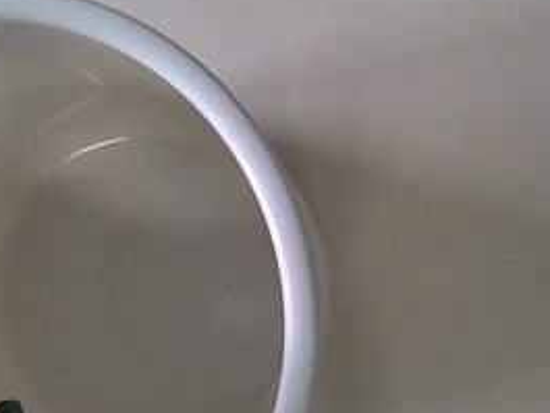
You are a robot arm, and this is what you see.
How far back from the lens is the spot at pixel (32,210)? About 20.4 cm
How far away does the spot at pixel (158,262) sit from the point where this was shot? About 19.9 cm
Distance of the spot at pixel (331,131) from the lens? About 19.7 cm
